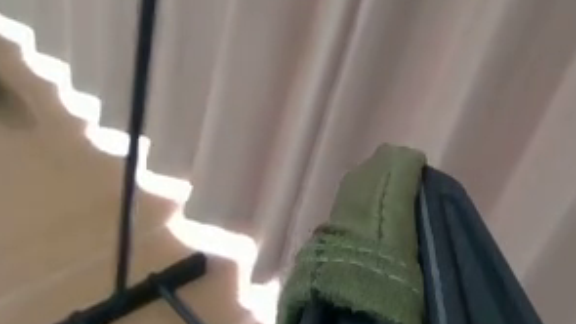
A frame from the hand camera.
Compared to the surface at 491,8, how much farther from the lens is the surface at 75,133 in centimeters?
~64.9 centimeters.
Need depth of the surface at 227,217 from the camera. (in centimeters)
~116.6 centimeters.
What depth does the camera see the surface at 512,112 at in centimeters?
~73.3 centimeters.
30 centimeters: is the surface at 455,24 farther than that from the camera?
Yes.
